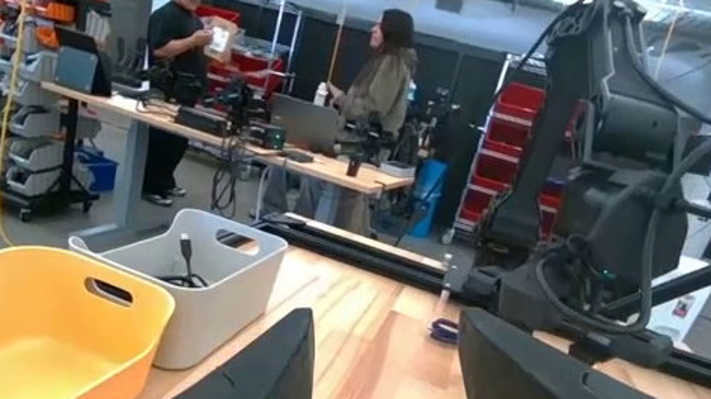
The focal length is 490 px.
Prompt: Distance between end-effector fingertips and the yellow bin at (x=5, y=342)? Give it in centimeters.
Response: approximately 38.5 cm

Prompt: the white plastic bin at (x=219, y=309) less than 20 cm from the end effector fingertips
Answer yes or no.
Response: no

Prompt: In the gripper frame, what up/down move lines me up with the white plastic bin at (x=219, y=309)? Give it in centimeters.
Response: down: 14.0 cm

